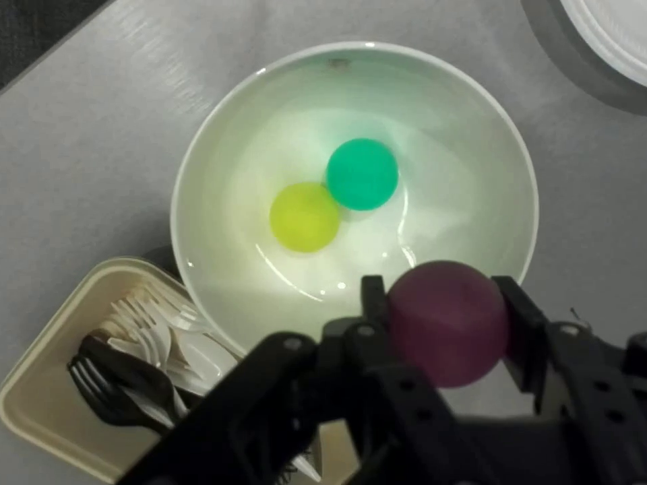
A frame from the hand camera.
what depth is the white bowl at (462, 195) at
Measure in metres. 0.276 m
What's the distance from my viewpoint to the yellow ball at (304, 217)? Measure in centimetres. 27.2 cm
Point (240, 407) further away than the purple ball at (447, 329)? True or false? False
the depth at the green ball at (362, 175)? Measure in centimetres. 26.1 cm
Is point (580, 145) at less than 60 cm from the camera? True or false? True
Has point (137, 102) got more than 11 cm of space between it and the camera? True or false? True
